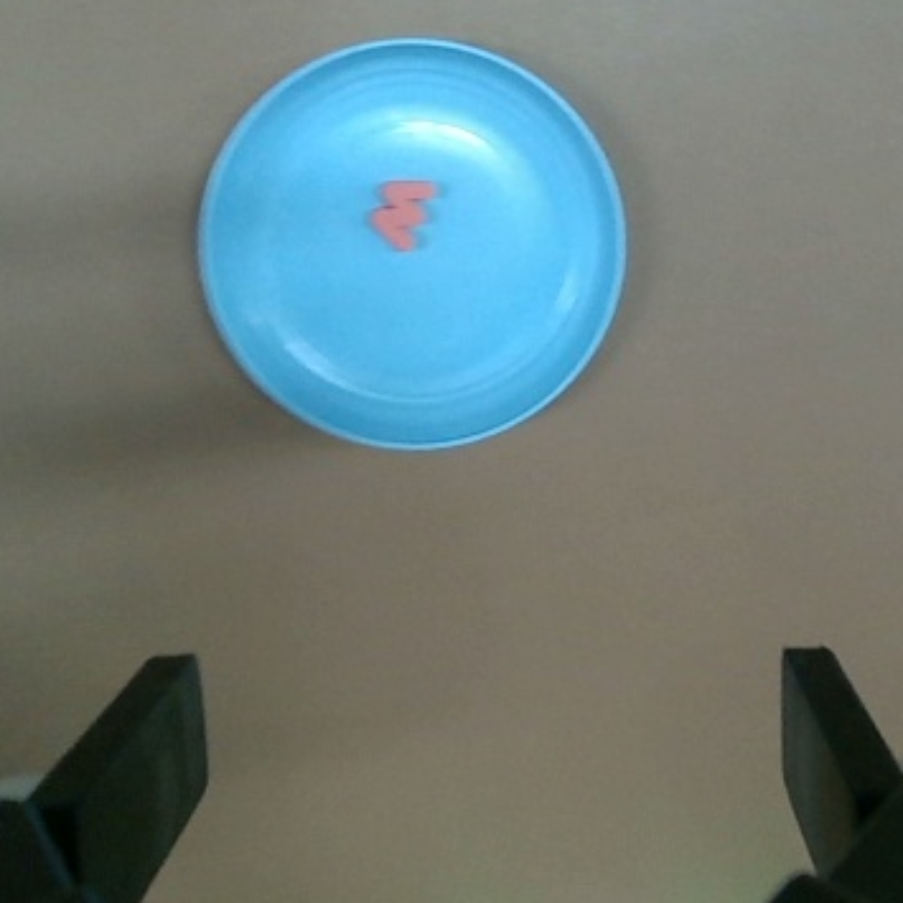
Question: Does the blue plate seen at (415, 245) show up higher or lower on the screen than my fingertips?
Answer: higher

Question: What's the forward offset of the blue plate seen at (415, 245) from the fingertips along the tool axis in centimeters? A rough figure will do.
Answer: 33

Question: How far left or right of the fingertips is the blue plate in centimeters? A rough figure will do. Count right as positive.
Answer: -6

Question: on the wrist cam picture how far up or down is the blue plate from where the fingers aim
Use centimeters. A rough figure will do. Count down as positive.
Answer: -5

